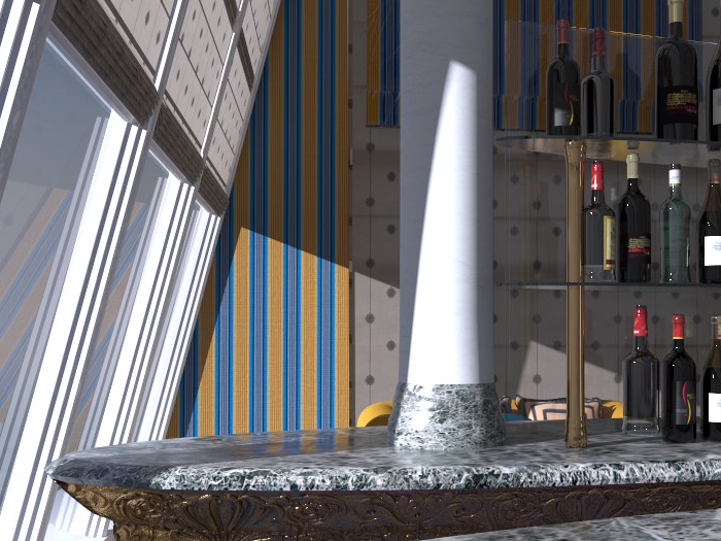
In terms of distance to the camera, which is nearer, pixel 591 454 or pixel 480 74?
pixel 591 454

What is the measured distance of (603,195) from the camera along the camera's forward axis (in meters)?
1.65

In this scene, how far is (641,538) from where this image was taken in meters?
0.89

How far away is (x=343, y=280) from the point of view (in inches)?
278

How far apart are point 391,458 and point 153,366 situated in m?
24.5

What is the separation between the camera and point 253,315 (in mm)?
7004

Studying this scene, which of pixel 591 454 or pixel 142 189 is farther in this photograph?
pixel 142 189

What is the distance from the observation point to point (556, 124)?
171 centimetres

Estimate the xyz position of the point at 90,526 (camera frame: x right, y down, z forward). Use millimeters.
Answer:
(-1566, 1485, 5359)

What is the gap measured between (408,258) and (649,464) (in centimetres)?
57

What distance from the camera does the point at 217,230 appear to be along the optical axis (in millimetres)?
6972

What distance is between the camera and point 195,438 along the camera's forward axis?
1830mm

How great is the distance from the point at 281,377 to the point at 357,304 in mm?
806

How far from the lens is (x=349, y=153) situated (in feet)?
23.7

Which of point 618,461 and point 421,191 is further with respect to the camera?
point 421,191

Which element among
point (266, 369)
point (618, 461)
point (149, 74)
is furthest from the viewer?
point (266, 369)

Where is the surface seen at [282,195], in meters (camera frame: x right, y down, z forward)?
(-0.59, -0.57, 7.08)

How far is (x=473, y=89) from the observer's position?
5.54 feet

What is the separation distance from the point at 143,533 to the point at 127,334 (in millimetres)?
9521

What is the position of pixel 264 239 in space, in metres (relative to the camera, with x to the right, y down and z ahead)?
(-0.73, -0.23, 7.05)

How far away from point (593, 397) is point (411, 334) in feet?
1.31

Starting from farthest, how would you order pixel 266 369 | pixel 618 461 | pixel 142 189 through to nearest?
1. pixel 142 189
2. pixel 266 369
3. pixel 618 461

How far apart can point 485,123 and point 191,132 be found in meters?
3.62
